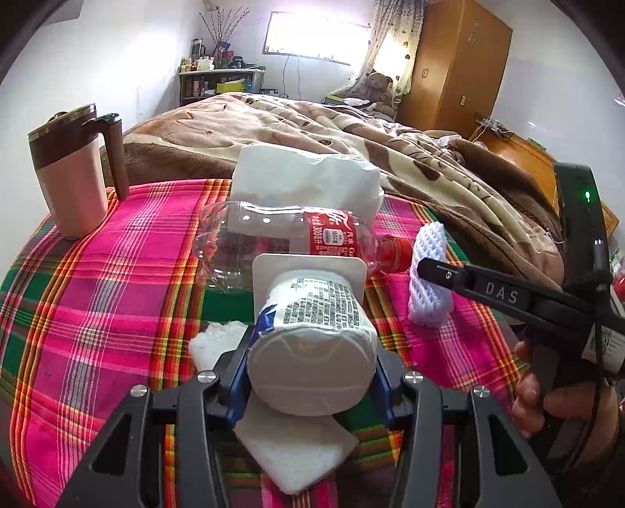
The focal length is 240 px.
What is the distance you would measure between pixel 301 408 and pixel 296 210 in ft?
0.365

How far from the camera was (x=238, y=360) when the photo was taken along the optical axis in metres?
0.087

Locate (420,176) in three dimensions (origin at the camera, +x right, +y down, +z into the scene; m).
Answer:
(0.293, -0.248, 0.555)

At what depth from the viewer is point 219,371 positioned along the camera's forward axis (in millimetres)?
80

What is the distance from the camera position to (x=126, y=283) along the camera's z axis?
0.485 feet

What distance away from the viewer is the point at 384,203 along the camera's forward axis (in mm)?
295

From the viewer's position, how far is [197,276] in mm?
168

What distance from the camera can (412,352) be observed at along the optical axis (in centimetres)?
15.5

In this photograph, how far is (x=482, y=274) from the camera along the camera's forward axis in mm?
101

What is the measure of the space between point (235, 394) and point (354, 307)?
0.185 ft

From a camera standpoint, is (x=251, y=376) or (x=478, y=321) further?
(x=478, y=321)

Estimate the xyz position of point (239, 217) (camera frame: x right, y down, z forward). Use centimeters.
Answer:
(-4.1, -3.2, 13.7)

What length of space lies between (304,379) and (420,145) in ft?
3.183

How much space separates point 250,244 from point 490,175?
3.853 ft

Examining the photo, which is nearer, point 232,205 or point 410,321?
point 232,205

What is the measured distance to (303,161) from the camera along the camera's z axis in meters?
0.198

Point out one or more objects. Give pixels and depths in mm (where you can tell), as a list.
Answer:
- white yogurt cup (313, 348): 76 mm
- clear plastic bottle (281, 242)
- white tissue pack (305, 179): 193 mm
- plaid tabletop (98, 313)
- pink mug (74, 175)

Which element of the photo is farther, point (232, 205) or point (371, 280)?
point (371, 280)
